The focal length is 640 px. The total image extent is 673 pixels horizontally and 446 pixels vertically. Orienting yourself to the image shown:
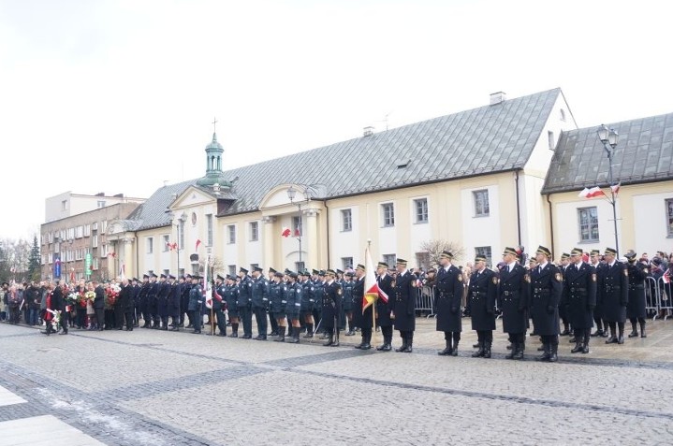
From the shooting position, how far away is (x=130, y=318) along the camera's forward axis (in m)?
22.8

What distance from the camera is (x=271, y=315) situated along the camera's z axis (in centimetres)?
1743

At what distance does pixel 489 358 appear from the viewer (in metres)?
12.0

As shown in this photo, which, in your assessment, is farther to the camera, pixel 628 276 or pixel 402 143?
pixel 402 143

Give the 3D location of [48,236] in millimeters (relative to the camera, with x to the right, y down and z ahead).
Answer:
(-35589, 1614, 79706)

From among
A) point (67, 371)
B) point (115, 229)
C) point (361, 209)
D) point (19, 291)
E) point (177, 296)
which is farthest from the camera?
point (115, 229)

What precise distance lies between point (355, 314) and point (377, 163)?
2338cm

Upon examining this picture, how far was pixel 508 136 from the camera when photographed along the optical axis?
31723 mm

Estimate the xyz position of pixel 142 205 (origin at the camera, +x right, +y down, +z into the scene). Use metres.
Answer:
(-17.96, -1.65, 59.81)

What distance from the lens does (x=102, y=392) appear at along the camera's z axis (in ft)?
32.4

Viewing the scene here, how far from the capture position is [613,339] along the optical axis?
13011 millimetres

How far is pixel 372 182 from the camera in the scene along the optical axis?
35979 mm

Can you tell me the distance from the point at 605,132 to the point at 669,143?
32.5 feet

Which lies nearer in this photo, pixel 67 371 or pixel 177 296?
pixel 67 371

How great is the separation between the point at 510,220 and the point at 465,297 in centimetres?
1151

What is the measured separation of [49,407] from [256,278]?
9.41 metres

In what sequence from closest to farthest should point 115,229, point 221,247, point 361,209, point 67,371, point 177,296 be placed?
point 67,371 < point 177,296 < point 361,209 < point 221,247 < point 115,229

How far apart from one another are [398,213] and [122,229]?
104ft

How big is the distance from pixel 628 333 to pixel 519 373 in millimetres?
5816

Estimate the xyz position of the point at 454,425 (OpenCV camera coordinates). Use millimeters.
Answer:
(1248, 2148, 6826)

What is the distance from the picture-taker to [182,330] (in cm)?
2145

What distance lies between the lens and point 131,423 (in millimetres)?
7681
